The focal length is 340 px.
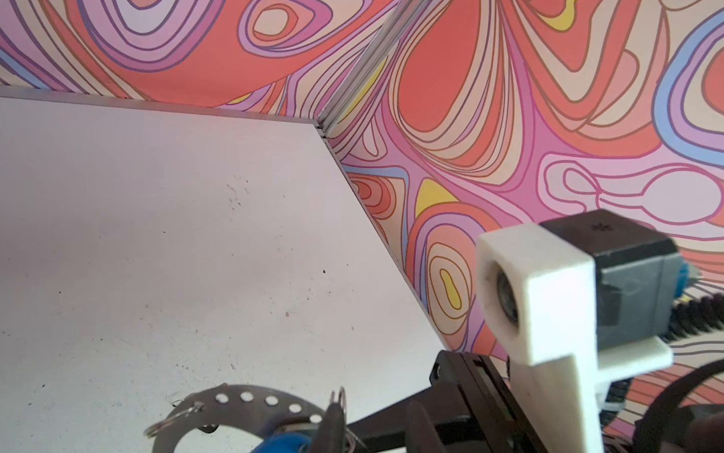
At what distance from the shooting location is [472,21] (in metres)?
0.670

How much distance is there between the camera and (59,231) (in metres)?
0.407

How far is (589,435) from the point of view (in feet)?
0.313

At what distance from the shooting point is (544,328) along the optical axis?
0.088 m

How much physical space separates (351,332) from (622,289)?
539 mm

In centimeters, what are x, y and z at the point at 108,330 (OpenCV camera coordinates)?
(-27.9, 10.8, 38.4)

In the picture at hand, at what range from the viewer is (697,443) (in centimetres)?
12.4

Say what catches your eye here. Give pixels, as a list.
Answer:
- keyring (256,399)

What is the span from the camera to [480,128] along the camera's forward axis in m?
0.687

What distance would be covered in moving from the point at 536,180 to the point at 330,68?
503 mm

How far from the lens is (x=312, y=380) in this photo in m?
0.501

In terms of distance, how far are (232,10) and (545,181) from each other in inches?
24.03

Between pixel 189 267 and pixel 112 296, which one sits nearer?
pixel 112 296

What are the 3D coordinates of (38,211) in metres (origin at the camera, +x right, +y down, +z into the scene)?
(-0.370, -0.015, 0.404)

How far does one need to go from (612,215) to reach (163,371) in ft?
1.481

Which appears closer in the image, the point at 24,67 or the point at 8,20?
the point at 8,20

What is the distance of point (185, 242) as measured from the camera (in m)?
0.494

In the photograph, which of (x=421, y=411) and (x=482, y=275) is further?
(x=482, y=275)
